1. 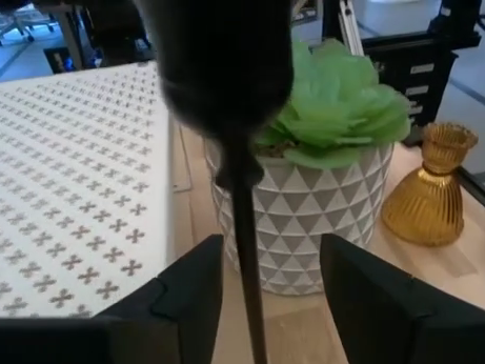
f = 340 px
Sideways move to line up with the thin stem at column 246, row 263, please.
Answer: left: 0.9 centimetres
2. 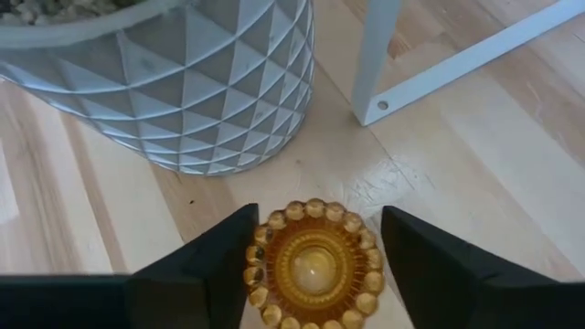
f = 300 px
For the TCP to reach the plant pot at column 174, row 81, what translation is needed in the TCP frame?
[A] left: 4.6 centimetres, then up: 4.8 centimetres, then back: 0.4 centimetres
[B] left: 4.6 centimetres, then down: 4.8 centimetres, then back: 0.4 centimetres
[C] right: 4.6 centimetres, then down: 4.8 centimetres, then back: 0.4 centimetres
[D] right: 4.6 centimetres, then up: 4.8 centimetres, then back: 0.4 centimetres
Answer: A
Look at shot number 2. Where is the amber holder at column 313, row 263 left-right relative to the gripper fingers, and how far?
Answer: left: 0.5 centimetres
